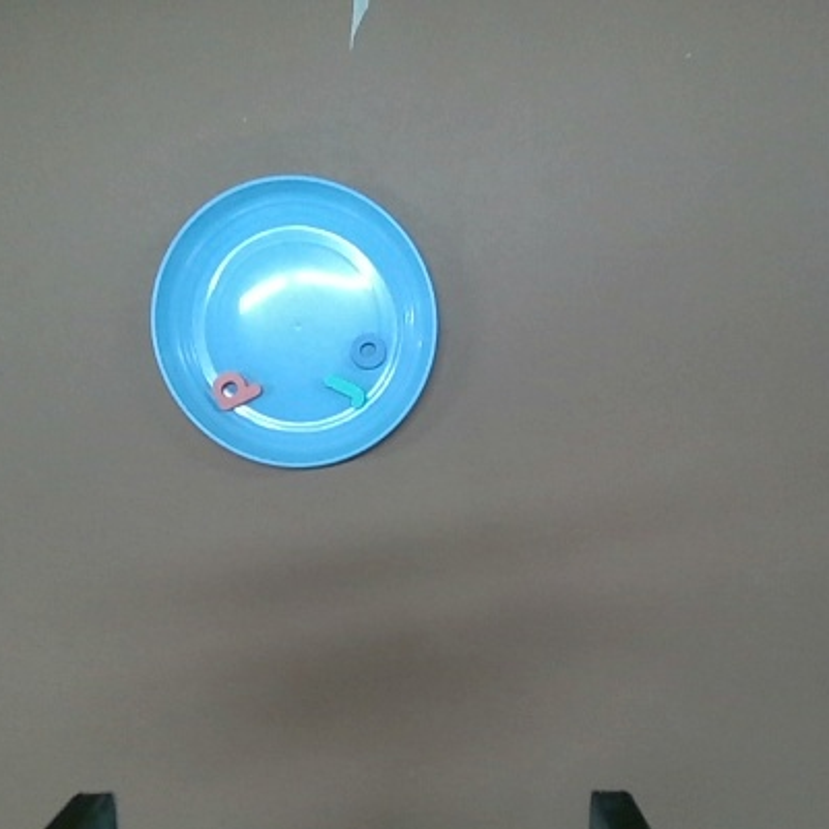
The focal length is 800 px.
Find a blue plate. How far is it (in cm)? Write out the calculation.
Position in the image: (282, 259)
Edges: (294, 176), (294, 468)
Span in the image = 468 - 176 = 292 px
Real span ≈ 19.9 cm
Depth = focal length × real span / span in the image = 800 × 19.9 / 292 = 54.5 cm
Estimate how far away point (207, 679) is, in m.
0.616
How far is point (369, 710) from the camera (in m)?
0.623
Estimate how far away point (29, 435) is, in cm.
58.3
